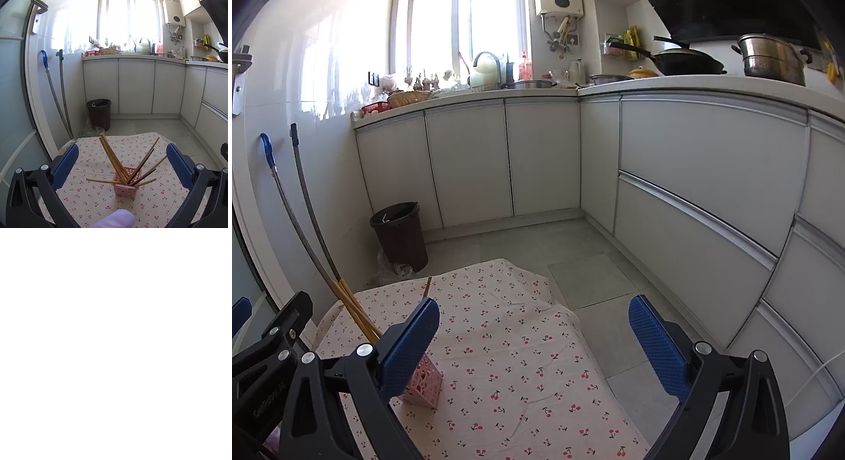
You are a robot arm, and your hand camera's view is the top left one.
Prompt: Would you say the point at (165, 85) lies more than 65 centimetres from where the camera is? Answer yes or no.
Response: yes

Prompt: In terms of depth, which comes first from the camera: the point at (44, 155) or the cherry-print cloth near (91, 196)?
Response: the cherry-print cloth near (91, 196)

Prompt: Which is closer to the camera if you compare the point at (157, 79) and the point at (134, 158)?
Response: the point at (134, 158)

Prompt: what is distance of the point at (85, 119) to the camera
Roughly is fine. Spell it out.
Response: one hundred twenty-six centimetres

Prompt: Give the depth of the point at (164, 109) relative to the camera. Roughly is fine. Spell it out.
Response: one hundred twenty-five centimetres

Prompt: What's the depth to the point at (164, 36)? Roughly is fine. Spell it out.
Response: one hundred twenty-seven centimetres

